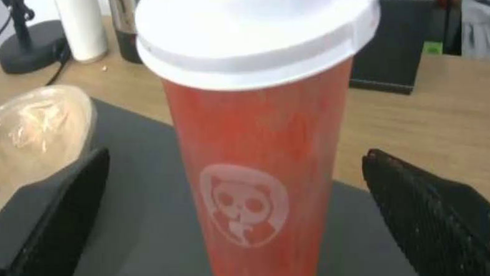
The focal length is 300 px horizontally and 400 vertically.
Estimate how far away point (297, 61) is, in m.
0.080
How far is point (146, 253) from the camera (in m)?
0.275
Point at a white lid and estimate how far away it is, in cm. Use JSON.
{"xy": [266, 9], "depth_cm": 8.1}
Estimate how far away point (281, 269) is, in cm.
14.1
